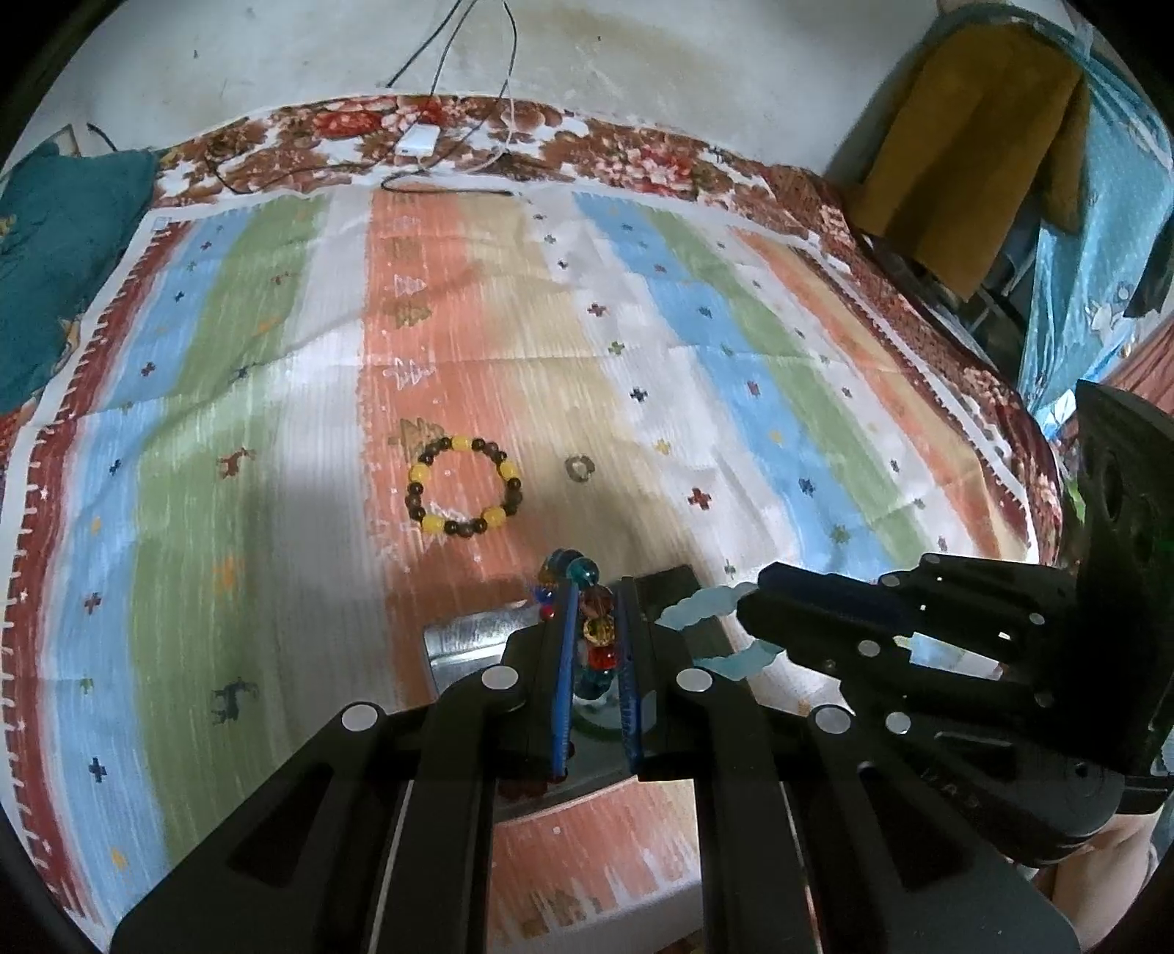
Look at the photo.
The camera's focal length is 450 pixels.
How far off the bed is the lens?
258 millimeters.
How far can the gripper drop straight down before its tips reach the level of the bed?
135 millimeters.
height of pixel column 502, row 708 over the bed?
173 millimeters.
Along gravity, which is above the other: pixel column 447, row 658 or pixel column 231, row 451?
Pixel column 447, row 658.
